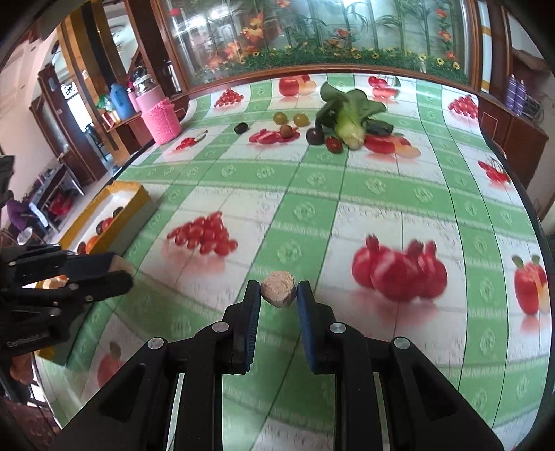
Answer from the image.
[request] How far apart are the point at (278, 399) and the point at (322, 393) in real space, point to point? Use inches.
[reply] 1.2 in.
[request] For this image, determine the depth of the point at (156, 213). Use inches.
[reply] 10.4 in.
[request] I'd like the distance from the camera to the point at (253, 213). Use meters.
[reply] 0.221 m.
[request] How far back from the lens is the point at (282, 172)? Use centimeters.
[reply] 25.7 cm.
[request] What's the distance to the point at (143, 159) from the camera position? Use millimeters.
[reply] 424 mm.
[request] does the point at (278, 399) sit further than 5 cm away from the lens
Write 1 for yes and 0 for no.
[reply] 1
